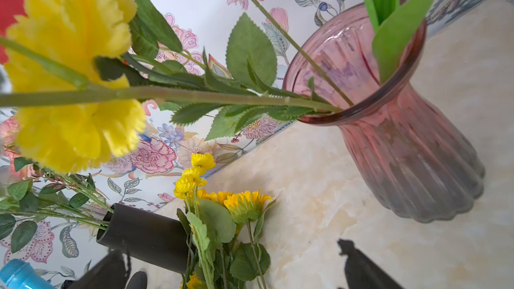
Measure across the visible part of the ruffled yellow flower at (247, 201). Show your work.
Actual size ≈ 5.6 cm
Edge pixels: (245, 191), (252, 220)
Size in pixels = √((252 − 245)² + (220 − 191)²) = 30 px
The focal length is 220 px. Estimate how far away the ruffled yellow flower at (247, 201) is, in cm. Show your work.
Depth = focal length × actual size / size in pixels = 220 × 5.6 / 30 = 41.1 cm
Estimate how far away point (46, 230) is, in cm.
75.8
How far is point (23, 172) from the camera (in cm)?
40.8
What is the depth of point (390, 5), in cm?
12.9
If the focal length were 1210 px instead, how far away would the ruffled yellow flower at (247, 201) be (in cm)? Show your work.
Depth = focal length × actual size / size in pixels = 1210 × 5.6 / 30 = 225.9 cm
